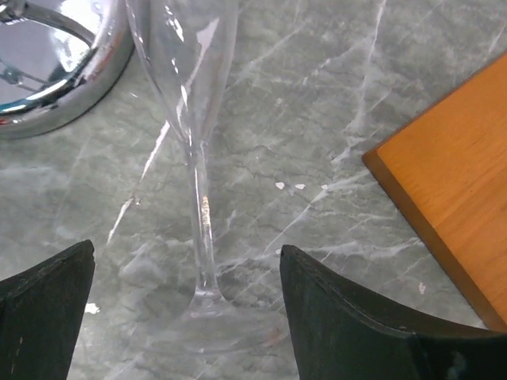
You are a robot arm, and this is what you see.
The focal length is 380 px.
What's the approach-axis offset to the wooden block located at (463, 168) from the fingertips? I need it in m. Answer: 0.050
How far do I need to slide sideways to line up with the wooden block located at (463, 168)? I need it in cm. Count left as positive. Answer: -13.5
